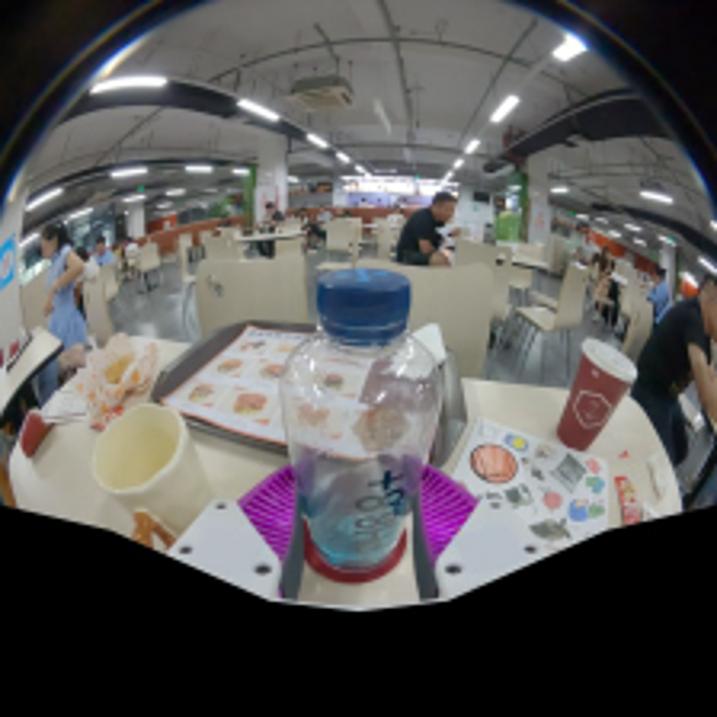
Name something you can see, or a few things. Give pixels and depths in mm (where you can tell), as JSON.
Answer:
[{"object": "white table", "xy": [513, 411], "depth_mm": 339}, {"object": "cream paper cup", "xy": [142, 468], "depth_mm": 170}, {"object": "red paper cup", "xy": [593, 395], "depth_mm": 227}, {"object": "clear plastic water bottle", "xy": [360, 417]}]

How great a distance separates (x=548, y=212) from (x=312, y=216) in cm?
575.6

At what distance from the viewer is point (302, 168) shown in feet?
20.174

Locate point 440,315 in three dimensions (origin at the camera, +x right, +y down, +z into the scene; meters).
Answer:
(0.183, -0.096, 0.618)

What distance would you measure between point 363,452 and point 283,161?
7.162m

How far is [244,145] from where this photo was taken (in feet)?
16.143

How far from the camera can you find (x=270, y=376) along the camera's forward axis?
39.1cm

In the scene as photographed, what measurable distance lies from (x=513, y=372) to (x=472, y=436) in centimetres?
190.0

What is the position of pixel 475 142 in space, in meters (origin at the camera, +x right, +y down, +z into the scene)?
(2.307, -4.302, 3.944)

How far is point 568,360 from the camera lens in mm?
2064

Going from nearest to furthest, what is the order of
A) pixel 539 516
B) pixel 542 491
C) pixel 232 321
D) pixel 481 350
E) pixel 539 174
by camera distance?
pixel 539 516 < pixel 542 491 < pixel 481 350 < pixel 232 321 < pixel 539 174

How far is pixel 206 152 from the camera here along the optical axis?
15.407 feet

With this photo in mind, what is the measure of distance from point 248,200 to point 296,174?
1612mm

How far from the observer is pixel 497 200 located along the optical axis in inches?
238.77

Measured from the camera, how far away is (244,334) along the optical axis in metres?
0.517

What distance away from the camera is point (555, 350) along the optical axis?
7.315 ft

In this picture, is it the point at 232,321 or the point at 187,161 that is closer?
the point at 232,321

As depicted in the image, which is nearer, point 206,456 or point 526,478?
point 526,478
